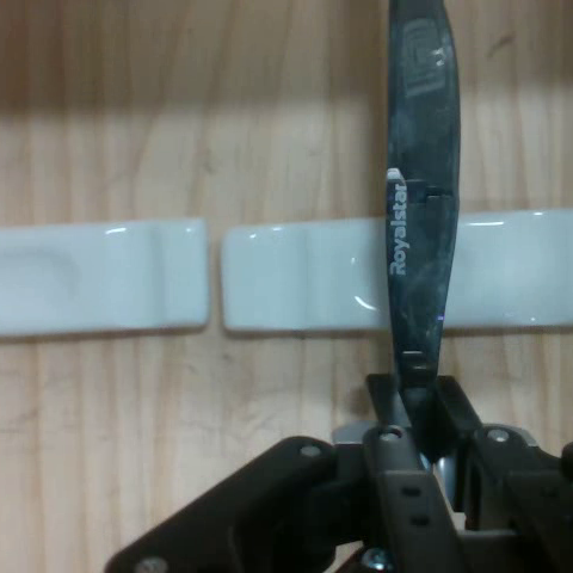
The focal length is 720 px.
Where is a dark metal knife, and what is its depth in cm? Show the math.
Location: (423, 179)
Endpoints: (385, 193), (457, 195)
Apparent span = √((457 − 385)² + (195 − 193)²) = 72 px
True span ≈ 1.8 cm
Depth = focal length × true span / apparent span = 720 × 1.8 / 72 = 18.0 cm
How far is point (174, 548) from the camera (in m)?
0.10
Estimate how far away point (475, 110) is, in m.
0.23
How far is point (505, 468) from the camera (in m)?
0.13
